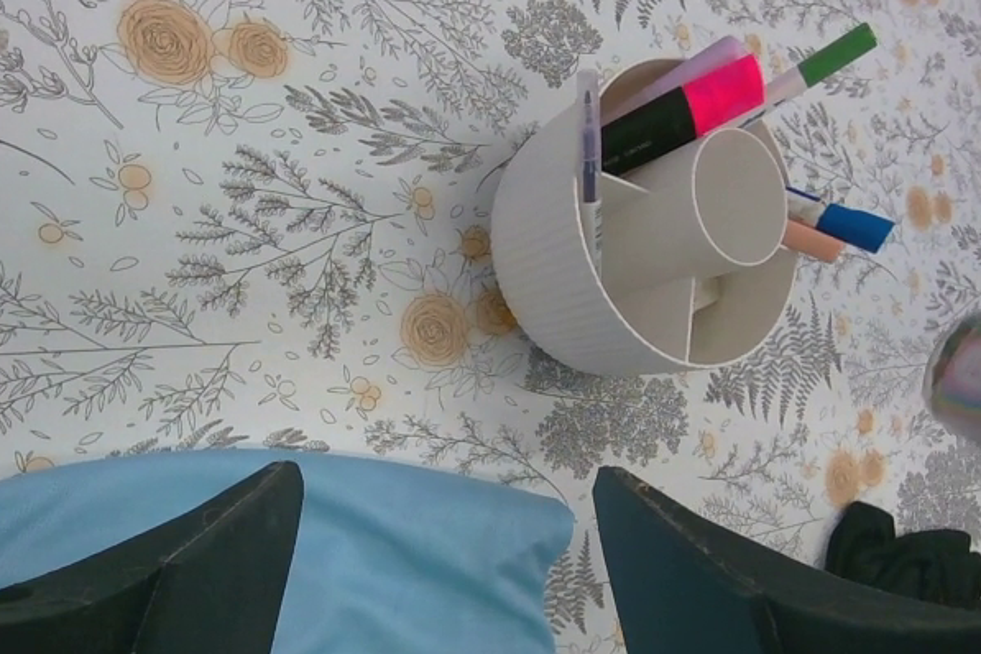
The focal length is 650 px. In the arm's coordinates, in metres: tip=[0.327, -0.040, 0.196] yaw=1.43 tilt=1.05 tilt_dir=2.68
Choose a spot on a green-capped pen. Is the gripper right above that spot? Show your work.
Green-capped pen: pixel (835, 55)
Spot straight below the gripper: (273, 468)
Offset right in the picture: about 0.217 m
Offset up in the picture: about 0.189 m
Picture right, in the arm's axes = (cos(yaw), sin(yaw)) = (cos(1.43), sin(1.43)) = (0.140, 0.990)
Picture up, in the arm's axes = (-sin(yaw), cos(yaw)) = (-0.990, 0.140)
Move = offset right * picture right + offset up * picture up = 0.217 * (0.140, 0.990) + 0.189 * (-0.990, 0.140) = (-0.157, 0.241) m
New position = tip + move = (0.327, -0.040) + (-0.157, 0.241) = (0.170, 0.201) m
Length of the move = sqrt((-0.157)^2 + 0.241^2) = 0.288 m
Lined up (within 0.02 m)? 0.288 >= 0.02, so no
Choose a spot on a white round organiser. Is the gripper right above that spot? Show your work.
White round organiser: pixel (597, 280)
Spot straight below the gripper: (273, 468)
Offset right in the picture: about 0.111 m
Offset up in the picture: about 0.080 m
Picture right, in the arm's axes = (cos(yaw), sin(yaw)) = (cos(1.43), sin(1.43)) = (0.140, 0.990)
Picture up, in the arm's axes = (-sin(yaw), cos(yaw)) = (-0.990, 0.140)
Move = offset right * picture right + offset up * picture up = 0.111 * (0.140, 0.990) + 0.080 * (-0.990, 0.140) = (-0.064, 0.121) m
New position = tip + move = (0.327, -0.040) + (-0.064, 0.121) = (0.263, 0.081) m
Length of the move = sqrt((-0.064)^2 + 0.121^2) = 0.137 m
Lined up (within 0.02 m)? 0.137 >= 0.02, so no
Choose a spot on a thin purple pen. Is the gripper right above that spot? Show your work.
Thin purple pen: pixel (592, 133)
Spot straight below the gripper: (273, 468)
Offset right in the picture: about 0.093 m
Offset up in the picture: about 0.132 m
Picture right, in the arm's axes = (cos(yaw), sin(yaw)) = (cos(1.43), sin(1.43)) = (0.140, 0.990)
Picture up, in the arm's axes = (-sin(yaw), cos(yaw)) = (-0.990, 0.140)
Move = offset right * picture right + offset up * picture up = 0.093 * (0.140, 0.990) + 0.132 * (-0.990, 0.140) = (-0.118, 0.111) m
New position = tip + move = (0.327, -0.040) + (-0.118, 0.111) = (0.209, 0.071) m
Length of the move = sqrt((-0.118)^2 + 0.111^2) = 0.162 m
Lined up (within 0.02 m)? 0.162 >= 0.02, so no
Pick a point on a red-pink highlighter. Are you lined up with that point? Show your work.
Red-pink highlighter: pixel (712, 97)
Spot straight below the gripper: (273, 468)
Offset right in the picture: about 0.160 m
Offset up in the picture: about 0.164 m
Picture right, in the arm's axes = (cos(yaw), sin(yaw)) = (cos(1.43), sin(1.43)) = (0.140, 0.990)
Picture up, in the arm's axes = (-sin(yaw), cos(yaw)) = (-0.990, 0.140)
Move = offset right * picture right + offset up * picture up = 0.160 * (0.140, 0.990) + 0.164 * (-0.990, 0.140) = (-0.140, 0.181) m
New position = tip + move = (0.327, -0.040) + (-0.140, 0.181) = (0.187, 0.141) m
Length of the move = sqrt((-0.140)^2 + 0.181^2) = 0.229 m
Lined up (within 0.02 m)? 0.229 >= 0.02, so no
